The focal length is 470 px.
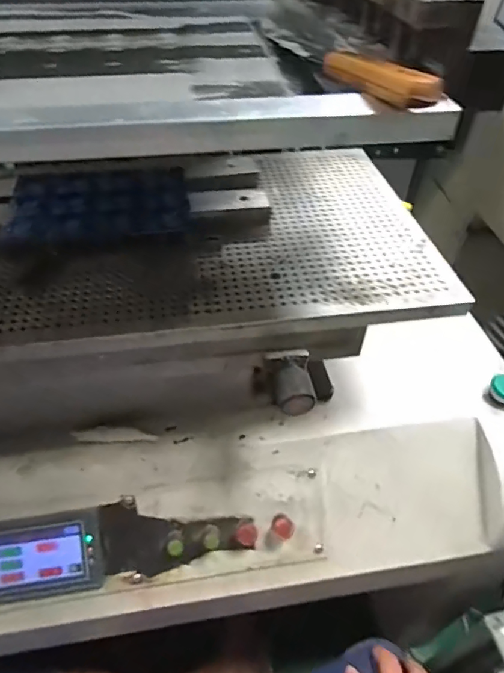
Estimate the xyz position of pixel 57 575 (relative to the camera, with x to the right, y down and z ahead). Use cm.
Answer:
(-21.4, 26.2, 53.0)

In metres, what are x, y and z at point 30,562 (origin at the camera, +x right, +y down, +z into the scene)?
(-0.243, 0.246, 0.526)

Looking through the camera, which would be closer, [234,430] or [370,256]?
[370,256]

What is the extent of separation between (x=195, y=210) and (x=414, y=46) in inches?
10.30

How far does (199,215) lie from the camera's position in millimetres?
514

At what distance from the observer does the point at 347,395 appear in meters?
0.614

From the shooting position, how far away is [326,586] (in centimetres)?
58.4

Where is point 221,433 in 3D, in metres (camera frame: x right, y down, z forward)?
(-0.036, 0.113, 0.560)

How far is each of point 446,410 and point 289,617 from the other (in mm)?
696

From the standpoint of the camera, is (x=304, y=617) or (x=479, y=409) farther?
(x=304, y=617)

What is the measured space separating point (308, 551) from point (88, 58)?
56.3 cm

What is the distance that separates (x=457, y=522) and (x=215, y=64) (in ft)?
1.881

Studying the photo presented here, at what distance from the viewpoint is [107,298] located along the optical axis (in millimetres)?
440

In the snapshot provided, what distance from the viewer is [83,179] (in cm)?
53.2

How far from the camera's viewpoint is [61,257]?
0.453 metres

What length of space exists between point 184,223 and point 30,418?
0.285 m

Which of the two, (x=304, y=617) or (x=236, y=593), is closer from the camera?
(x=236, y=593)

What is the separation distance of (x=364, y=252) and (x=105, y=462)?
1.214 ft

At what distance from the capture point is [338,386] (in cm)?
62.0

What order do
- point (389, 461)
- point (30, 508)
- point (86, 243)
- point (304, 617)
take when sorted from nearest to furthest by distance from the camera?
point (86, 243) → point (30, 508) → point (389, 461) → point (304, 617)

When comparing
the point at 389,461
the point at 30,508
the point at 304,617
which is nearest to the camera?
the point at 30,508

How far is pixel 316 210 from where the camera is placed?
552 mm

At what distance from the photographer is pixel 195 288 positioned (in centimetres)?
45.2
